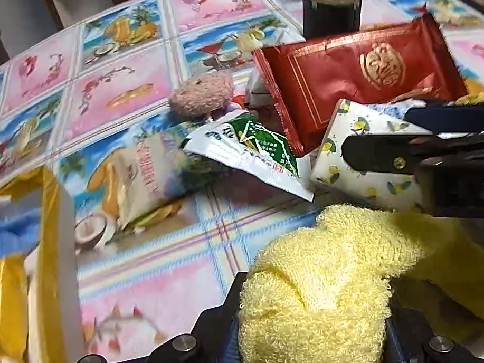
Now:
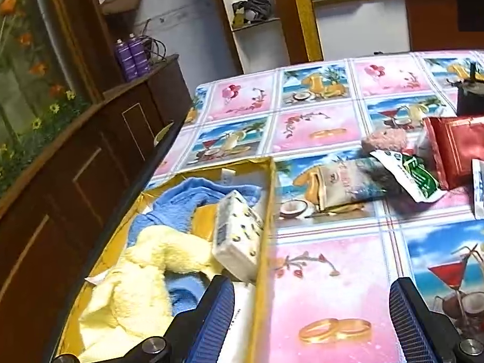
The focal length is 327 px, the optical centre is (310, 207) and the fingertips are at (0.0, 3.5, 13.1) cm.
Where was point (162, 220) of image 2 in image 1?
out of view
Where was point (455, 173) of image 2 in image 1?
[312, 127]
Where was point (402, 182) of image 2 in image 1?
[226, 156]
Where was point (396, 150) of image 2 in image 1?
[217, 105]
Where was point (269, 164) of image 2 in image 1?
[43, 175]
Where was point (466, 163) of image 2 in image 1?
[326, 110]
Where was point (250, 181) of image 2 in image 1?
[34, 204]
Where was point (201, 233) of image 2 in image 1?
out of view
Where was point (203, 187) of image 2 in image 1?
out of view
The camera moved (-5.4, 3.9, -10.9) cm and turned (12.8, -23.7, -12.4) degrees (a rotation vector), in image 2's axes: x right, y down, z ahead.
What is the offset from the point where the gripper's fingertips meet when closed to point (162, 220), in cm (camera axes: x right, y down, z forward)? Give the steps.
Same point in image 1: out of view, so can't triangulate
Depth: about 26.5 cm
Right of the camera: about -13.0 cm
Down from the camera: about 1.2 cm
Offset = (right, down, depth) - fingertips = (-13.0, 1.2, 26.5) - (0.0, 3.5, 13.1) = (-13.0, -2.3, 13.4) cm
Would the fingertips close on that exact spot? no
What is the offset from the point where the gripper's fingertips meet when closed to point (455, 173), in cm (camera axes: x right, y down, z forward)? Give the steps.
Same point in image 1: (312, 127)
Lens distortion: large, but it mostly cancels out here
Without the rotation = (312, 127) rotated by (-12.8, 23.7, 12.4) degrees = (464, 216)
Shift in y = 216 - 173 = 43 px
Pixels from centre = 216 - 207 = 9 px
Depth = (focal length * move down - pixels from centre * move ahead) / shift = (327 * 3.9 - 9 * (-10.9)) / 43 = (1275.3 - (-98.1)) / 43 = 1373.4 / 43 = 31.9 cm
Right of the camera: about 15.3 cm
Down from the camera: about -3.6 cm
Offset = (right, down, depth) - fingertips = (15.3, -3.6, 31.9) - (0.0, 3.5, 13.1) = (15.3, -7.1, 18.8) cm
Would the fingertips close on that exact spot? no
